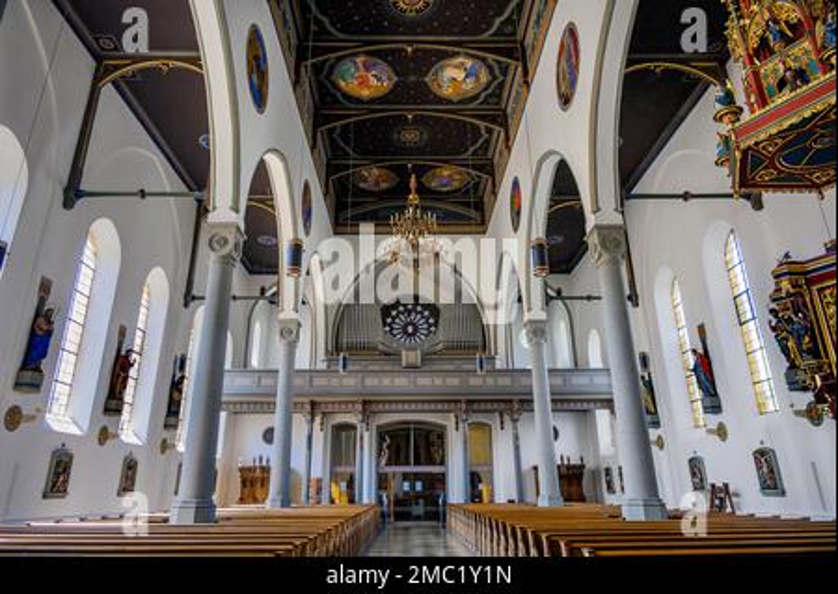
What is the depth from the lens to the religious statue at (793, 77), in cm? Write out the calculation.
Edge pixels: (777, 80), (809, 80)
Real size across the line of sight ≈ 26.4 cm
Apparent size = 809 - 777 = 32 px
Focal length ≈ 540 px
Distance from the camera = focal length × real size / apparent size = 540 × 26.4 / 32 = 445.5 cm
